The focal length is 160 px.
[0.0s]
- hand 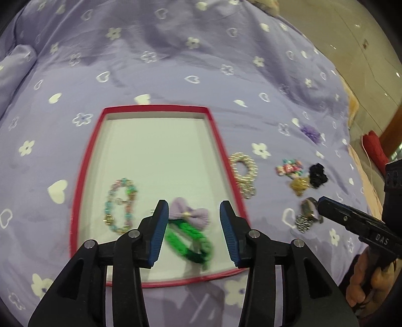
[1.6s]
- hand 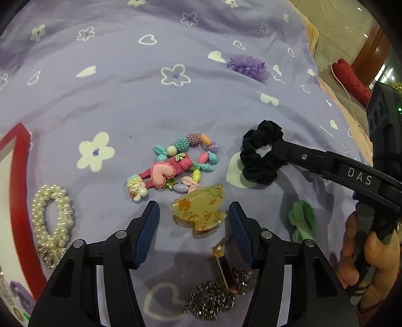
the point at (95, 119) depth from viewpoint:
14.1 centimeters
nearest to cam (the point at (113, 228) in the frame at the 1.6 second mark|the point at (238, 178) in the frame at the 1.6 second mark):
the point at (113, 228) in the frame at the 1.6 second mark
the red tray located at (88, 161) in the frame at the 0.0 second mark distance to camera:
19.1 centimeters
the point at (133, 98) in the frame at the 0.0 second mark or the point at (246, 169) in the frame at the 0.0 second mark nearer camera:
the point at (246, 169) in the frame at the 0.0 second mark
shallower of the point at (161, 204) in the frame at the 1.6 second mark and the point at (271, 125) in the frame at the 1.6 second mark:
the point at (161, 204) in the frame at the 1.6 second mark
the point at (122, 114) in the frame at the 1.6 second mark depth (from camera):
14.9 centimeters
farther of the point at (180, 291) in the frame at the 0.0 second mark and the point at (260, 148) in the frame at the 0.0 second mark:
the point at (260, 148) in the frame at the 0.0 second mark
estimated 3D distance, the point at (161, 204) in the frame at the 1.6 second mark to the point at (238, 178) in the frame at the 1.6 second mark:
7.6 centimeters
